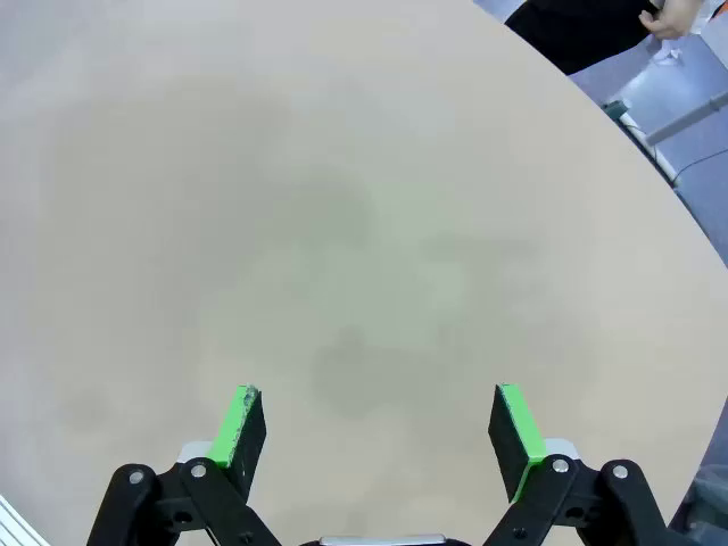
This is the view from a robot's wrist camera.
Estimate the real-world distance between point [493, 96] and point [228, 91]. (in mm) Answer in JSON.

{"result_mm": 201}

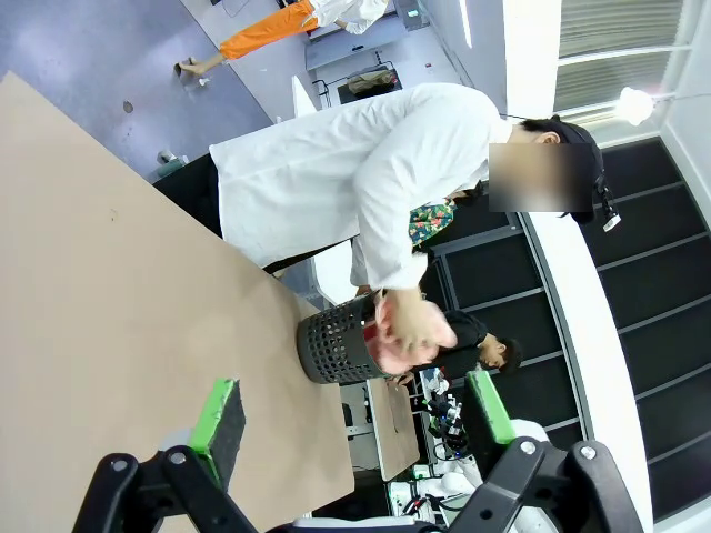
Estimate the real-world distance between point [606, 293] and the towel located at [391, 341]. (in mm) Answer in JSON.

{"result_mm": 4121}

